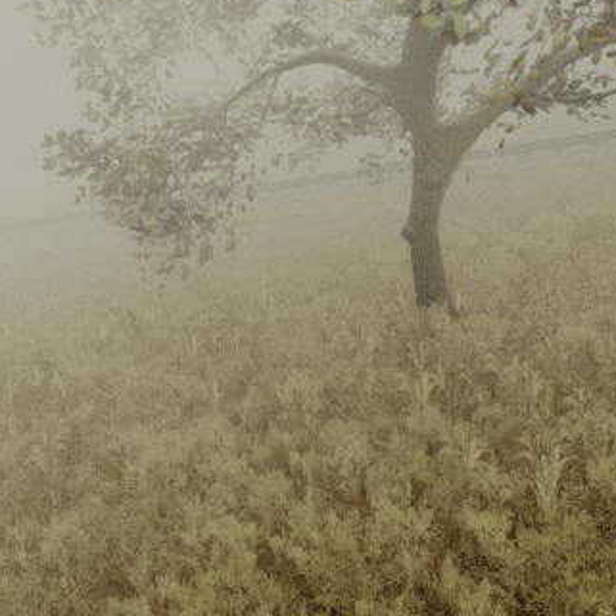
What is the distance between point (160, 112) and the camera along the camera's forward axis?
406 inches

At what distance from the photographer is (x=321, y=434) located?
6349mm

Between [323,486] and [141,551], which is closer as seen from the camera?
[141,551]

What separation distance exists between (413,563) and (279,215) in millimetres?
15338

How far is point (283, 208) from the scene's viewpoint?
21002 millimetres

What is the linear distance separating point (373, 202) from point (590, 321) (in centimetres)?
1265

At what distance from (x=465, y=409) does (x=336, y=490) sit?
1662mm

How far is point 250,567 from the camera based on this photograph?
4.66m

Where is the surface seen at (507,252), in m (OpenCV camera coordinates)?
(3.48, -1.10, 11.89)

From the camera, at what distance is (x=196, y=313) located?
35.3 ft

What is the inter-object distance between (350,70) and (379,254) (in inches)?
176

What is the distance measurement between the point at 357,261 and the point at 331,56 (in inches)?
198

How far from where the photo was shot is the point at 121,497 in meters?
6.21

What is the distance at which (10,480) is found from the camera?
212 inches

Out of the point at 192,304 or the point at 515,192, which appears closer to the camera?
the point at 192,304

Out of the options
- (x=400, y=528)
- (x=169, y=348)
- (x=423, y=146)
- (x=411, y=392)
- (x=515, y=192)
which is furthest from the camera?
(x=515, y=192)

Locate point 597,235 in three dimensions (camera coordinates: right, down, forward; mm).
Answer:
(4942, -1386, 11810)

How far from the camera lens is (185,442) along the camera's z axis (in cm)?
612

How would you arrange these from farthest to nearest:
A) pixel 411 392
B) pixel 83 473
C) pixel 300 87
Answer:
pixel 300 87
pixel 411 392
pixel 83 473

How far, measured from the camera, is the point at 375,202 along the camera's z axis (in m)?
19.6

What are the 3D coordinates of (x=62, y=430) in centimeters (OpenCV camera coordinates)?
(-271, 133, 656)

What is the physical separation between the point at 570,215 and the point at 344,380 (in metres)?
8.96

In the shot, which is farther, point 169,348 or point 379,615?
point 169,348
